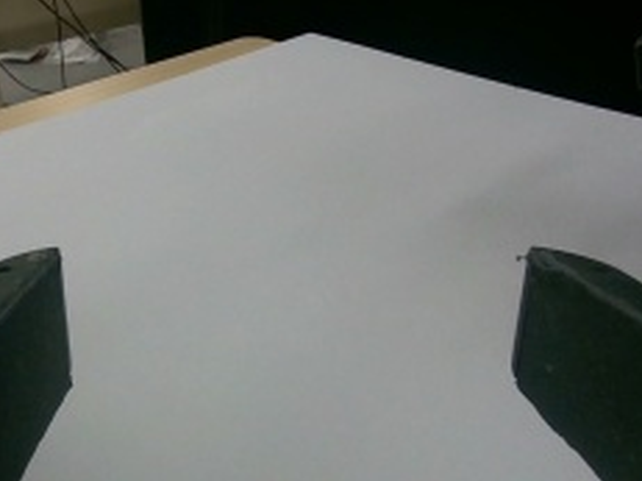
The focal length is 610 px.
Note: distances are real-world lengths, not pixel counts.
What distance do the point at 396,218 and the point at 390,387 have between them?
5.57 inches

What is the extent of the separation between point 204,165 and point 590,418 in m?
0.368

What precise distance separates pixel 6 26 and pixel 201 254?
5.013 ft

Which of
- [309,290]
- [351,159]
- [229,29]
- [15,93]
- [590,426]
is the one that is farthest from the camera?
[15,93]

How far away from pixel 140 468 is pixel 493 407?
0.496 ft

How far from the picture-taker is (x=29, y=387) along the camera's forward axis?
0.079 m

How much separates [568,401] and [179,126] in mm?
431

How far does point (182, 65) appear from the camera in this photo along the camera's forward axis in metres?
0.654

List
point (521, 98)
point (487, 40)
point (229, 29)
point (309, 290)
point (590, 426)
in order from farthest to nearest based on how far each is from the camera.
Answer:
1. point (229, 29)
2. point (487, 40)
3. point (521, 98)
4. point (309, 290)
5. point (590, 426)

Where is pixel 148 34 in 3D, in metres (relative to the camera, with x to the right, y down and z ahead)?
(-0.428, -0.510, 1.451)

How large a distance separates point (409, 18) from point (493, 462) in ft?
3.287

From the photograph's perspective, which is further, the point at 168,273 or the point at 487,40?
the point at 487,40

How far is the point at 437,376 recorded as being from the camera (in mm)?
282

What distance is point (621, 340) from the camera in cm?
8.2

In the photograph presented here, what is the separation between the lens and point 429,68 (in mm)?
636

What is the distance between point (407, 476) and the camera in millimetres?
238

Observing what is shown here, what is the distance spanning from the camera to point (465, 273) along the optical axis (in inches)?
13.75

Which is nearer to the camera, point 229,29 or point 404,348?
point 404,348

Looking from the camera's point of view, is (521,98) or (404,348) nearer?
(404,348)

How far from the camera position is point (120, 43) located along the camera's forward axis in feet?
5.972

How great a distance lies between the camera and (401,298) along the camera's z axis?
1.067 feet

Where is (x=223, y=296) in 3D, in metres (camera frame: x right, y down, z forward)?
(-0.051, 0.029, 0.313)

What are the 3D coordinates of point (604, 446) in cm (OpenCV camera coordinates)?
(3.7, 2.7, 8.5)
